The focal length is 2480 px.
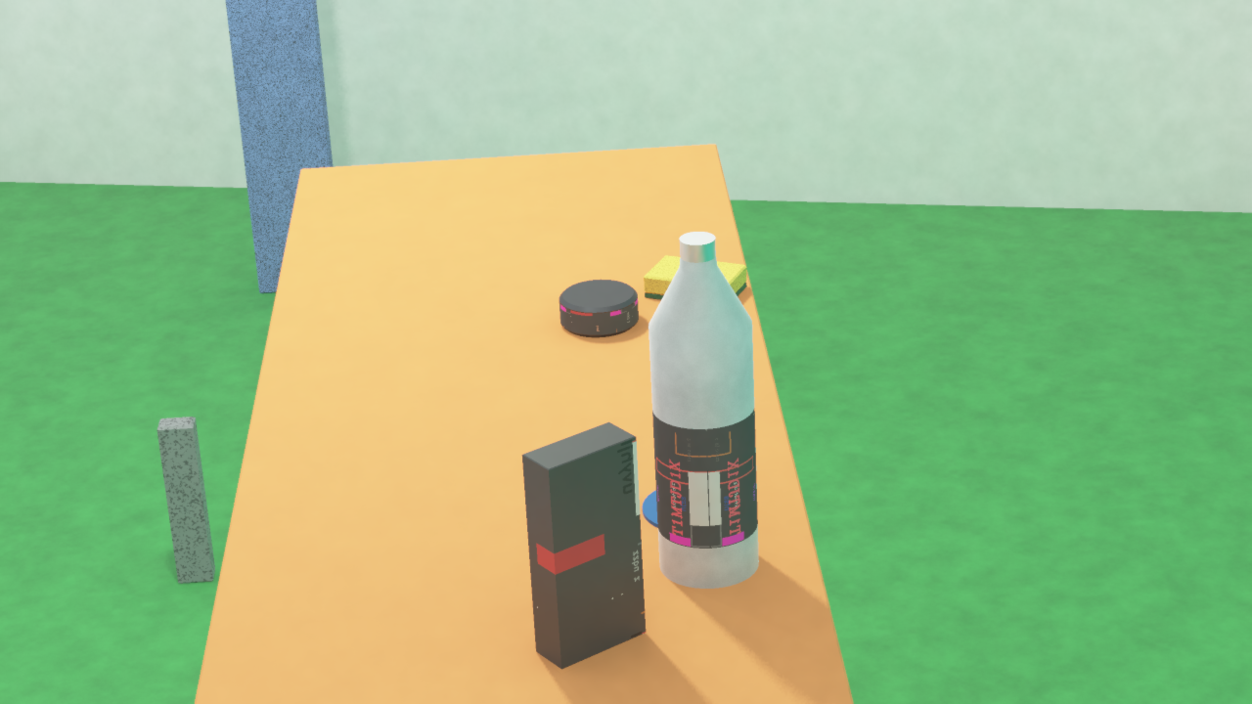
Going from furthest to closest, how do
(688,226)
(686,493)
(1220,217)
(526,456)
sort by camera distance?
(1220,217) → (688,226) → (686,493) → (526,456)

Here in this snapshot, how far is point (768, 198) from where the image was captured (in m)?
5.564

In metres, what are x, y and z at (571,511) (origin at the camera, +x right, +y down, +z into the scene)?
(-0.044, 0.129, 2.001)

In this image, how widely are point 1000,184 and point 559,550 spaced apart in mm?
3592

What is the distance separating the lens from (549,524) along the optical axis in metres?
1.996

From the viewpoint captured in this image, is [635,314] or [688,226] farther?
[688,226]

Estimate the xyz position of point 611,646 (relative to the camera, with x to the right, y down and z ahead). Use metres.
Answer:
(-0.012, 0.247, 2.076)

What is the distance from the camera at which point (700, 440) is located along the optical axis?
2.099 meters

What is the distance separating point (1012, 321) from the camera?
491.0 cm

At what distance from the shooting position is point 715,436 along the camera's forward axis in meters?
2.098

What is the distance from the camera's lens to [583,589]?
2.035m

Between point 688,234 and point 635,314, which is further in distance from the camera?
point 635,314

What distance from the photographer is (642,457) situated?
7.852 feet

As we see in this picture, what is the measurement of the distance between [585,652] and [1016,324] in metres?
2.965

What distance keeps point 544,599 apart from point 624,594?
7.2 centimetres

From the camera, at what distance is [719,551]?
2.145 metres

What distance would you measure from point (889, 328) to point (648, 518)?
269.0 centimetres
